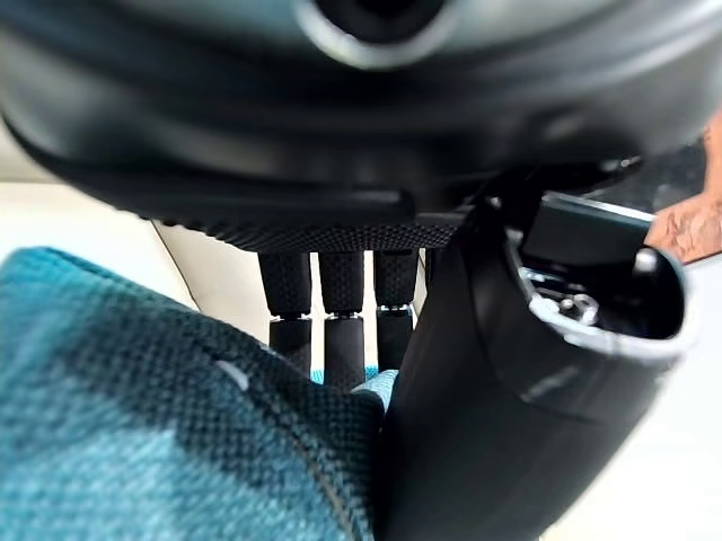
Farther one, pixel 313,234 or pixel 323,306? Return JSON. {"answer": "pixel 323,306"}
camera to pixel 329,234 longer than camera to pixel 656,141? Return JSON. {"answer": true}
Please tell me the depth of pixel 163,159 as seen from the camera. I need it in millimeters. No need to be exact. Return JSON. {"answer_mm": 53}
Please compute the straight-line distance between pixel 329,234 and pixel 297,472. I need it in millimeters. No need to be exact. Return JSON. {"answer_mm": 53}
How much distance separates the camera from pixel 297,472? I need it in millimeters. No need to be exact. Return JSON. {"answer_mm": 69}
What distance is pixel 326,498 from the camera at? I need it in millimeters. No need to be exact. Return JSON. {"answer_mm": 70}
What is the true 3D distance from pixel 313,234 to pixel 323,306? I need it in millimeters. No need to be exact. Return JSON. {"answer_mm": 59}
